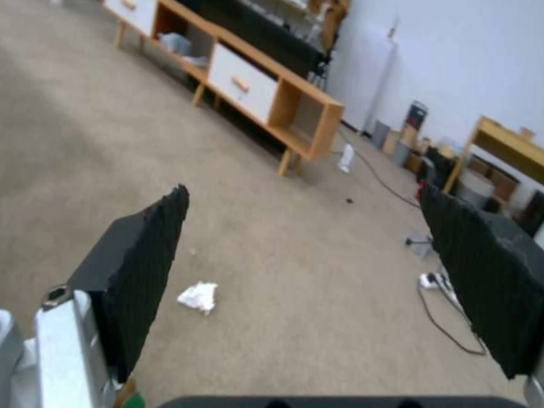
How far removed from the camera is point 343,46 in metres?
4.184

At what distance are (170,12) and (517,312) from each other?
7.749ft

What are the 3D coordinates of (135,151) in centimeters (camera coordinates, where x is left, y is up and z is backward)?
(54.7, 15.7, -122.5)

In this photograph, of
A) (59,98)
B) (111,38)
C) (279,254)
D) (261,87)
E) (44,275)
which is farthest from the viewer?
(111,38)

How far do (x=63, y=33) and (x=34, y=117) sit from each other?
1123 mm

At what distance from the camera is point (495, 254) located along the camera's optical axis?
89 mm

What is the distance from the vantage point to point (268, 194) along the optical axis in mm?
1469

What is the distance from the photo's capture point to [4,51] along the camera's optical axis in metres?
1.398

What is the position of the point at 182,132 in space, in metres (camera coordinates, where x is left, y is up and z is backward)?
(0.463, 0.280, -1.581)

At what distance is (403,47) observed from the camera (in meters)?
4.060

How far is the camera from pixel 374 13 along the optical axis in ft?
13.545

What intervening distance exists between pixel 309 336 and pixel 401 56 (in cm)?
405.7

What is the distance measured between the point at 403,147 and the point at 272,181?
2.754 metres

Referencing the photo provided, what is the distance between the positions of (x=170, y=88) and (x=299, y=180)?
100.0cm

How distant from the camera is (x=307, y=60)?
1.918 meters

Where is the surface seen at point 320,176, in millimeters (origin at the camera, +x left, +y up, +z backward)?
(-332, 143, -2052)

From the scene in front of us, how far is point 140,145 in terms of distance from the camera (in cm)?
128.8

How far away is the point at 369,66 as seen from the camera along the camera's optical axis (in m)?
4.108

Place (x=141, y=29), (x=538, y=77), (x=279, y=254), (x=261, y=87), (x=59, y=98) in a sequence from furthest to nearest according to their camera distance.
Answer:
(x=538, y=77) → (x=141, y=29) → (x=261, y=87) → (x=59, y=98) → (x=279, y=254)

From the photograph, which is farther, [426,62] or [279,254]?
[426,62]

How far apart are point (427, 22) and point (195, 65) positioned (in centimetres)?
336.1

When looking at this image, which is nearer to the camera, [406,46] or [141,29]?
[141,29]

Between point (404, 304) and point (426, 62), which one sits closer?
point (404, 304)
